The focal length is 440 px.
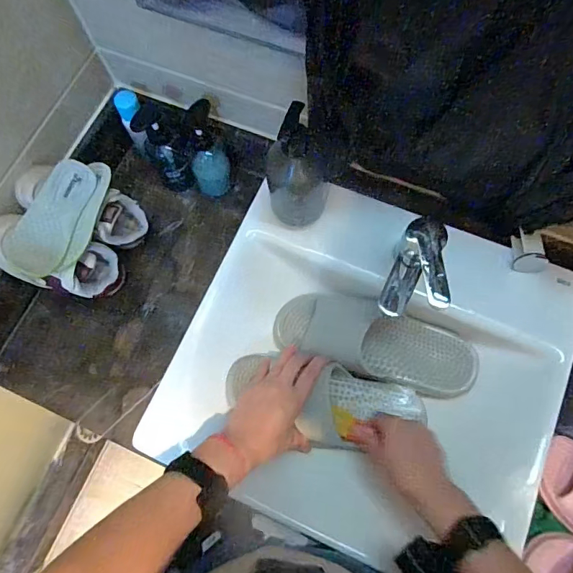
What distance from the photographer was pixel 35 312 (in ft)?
2.300

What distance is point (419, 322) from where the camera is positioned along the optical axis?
59.9 cm

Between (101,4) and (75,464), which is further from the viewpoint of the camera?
(75,464)

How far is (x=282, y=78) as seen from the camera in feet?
1.761

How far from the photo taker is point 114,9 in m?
0.591

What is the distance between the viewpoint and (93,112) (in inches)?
27.29

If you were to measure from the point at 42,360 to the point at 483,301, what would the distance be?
65.2 centimetres

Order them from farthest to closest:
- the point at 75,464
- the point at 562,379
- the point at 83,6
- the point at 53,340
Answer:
the point at 75,464
the point at 53,340
the point at 83,6
the point at 562,379

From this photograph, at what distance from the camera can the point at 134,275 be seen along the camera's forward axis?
0.727 m

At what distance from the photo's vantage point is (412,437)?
1.546 ft

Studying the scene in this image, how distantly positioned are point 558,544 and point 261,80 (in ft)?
2.267

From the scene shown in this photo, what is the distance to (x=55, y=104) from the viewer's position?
2.062 feet

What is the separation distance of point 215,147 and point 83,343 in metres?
0.369

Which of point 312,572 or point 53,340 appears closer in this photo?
point 312,572

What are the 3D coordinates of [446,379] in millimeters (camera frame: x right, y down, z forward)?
(210, 122, 584)

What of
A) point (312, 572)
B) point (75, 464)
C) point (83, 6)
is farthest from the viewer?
point (75, 464)

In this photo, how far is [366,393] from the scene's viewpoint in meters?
0.589

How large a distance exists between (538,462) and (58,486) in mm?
1105

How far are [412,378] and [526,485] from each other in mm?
172

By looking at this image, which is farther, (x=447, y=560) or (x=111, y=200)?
(x=111, y=200)

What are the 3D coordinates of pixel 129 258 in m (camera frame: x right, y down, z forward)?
(-0.259, -0.047, 0.733)

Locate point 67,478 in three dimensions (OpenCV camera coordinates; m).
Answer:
(-0.559, 0.490, 1.135)

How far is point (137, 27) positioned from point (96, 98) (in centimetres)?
13.6
